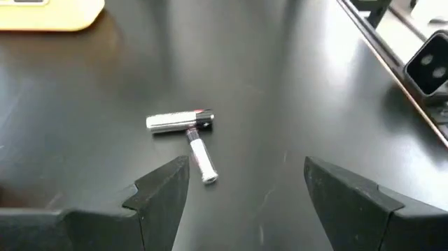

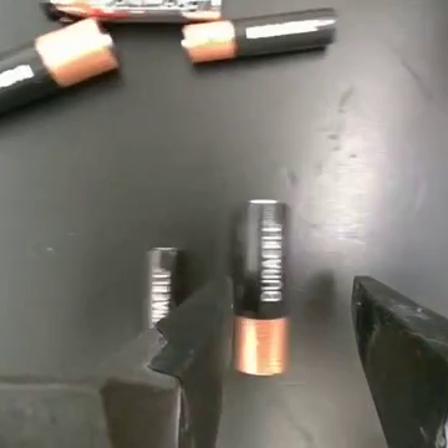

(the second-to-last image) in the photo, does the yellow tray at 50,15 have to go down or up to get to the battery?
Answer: Down
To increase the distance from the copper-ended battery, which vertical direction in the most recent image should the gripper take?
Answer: Down
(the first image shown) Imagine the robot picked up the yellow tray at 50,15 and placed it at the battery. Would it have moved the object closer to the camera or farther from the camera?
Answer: Closer
